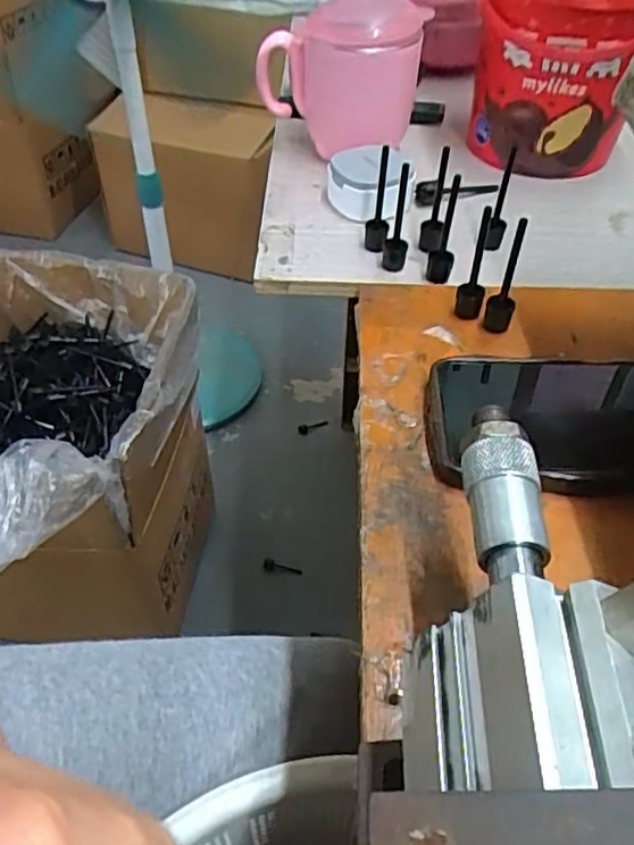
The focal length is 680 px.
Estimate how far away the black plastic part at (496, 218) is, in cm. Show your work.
Opposite edges: (517, 148), (488, 251)
Physical size: about 6.6 cm
Size in the image = sqrt((517 - 488)^2 + (251 - 148)^2) = 107 px
Depth = focal length * physical size / size in the image = 680 * 6.6 / 107 = 41.9 cm
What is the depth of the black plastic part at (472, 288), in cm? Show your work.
Opposite edges: (491, 206), (463, 320)
Physical size: about 6.2 cm
Size in the image = sqrt((491 - 463)^2 + (320 - 206)^2) = 117 px
Depth = focal length * physical size / size in the image = 680 * 6.2 / 117 = 36.0 cm
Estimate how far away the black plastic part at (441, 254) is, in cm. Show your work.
Opposite edges: (455, 175), (440, 284)
Physical size: about 6.4 cm
Size in the image = sqrt((455 - 440)^2 + (284 - 175)^2) = 110 px
Depth = focal length * physical size / size in the image = 680 * 6.4 / 110 = 39.6 cm
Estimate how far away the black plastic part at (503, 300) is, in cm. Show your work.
Opposite edges: (527, 218), (489, 333)
Physical size: about 6.2 cm
Size in the image = sqrt((527 - 489)^2 + (333 - 218)^2) = 121 px
Depth = focal length * physical size / size in the image = 680 * 6.2 / 121 = 34.8 cm
